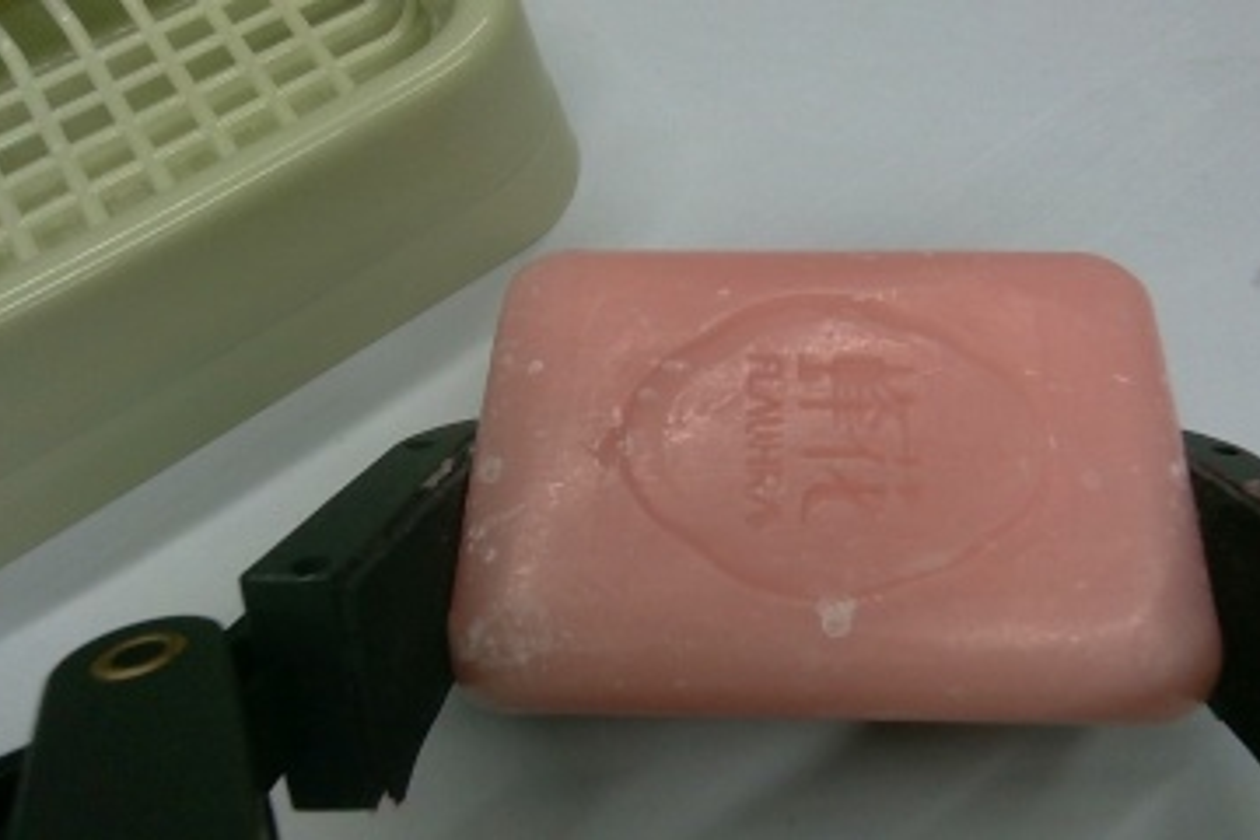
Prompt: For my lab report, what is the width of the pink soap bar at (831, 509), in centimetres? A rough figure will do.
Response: 5cm or so.

